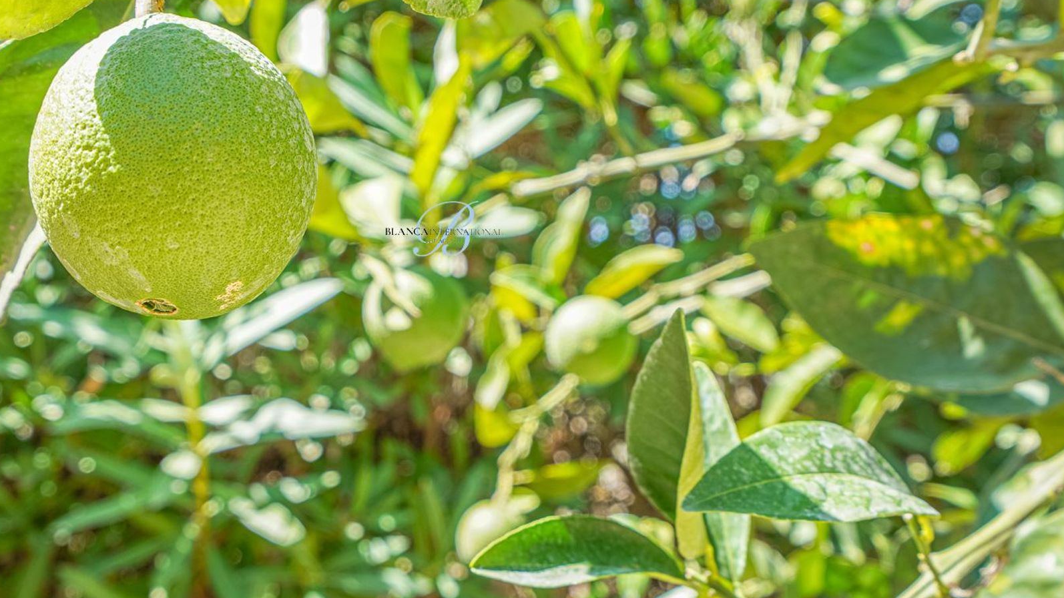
Which is closest to the camera between the yellow-green leaf at x=9, y=147 and the green lemon at x=171, y=167? Use a full sentence.
Answer: Comparing how far the yellow-green leaf at x=9, y=147 and the green lemon at x=171, y=167 are from the camera, the nearer is the green lemon.
Which is closest to the camera between the spot at pixel x=908, y=249 and the spot at pixel x=95, y=241? Use a full sentence.
Answer: Comparing how far the spot at pixel x=908, y=249 and the spot at pixel x=95, y=241 are from the camera, the nearer is the spot at pixel x=95, y=241.
Can you measure the yellow-green leaf at x=9, y=147 to the green lemon at x=171, y=167? Use a full sentence.
Answer: As the crow flies, the yellow-green leaf at x=9, y=147 to the green lemon at x=171, y=167 is 7.1 centimetres.
What depth does the camera see the spot at pixel x=116, y=277 at? Use a full sentence.
Answer: The distance from the camera to the spot at pixel x=116, y=277 comes out to 26.5 centimetres.
What's the depth of the spot at pixel x=121, y=165 in this frame? Use a full sentence.
Answer: From the look of it, the spot at pixel x=121, y=165 is 25.7 centimetres from the camera.
